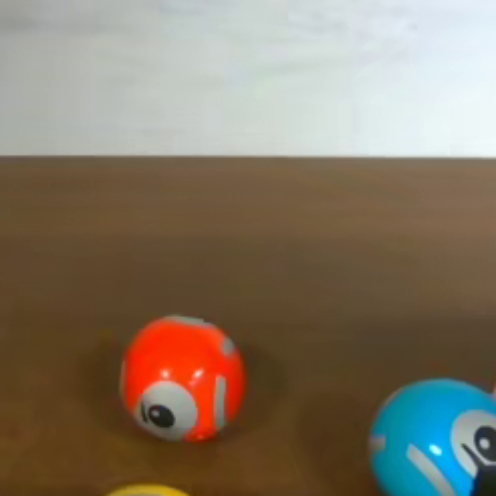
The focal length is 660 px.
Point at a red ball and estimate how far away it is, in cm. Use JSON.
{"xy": [184, 369], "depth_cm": 29.0}
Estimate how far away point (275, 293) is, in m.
0.426
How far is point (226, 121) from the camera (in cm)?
60.1
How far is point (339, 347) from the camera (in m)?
0.379
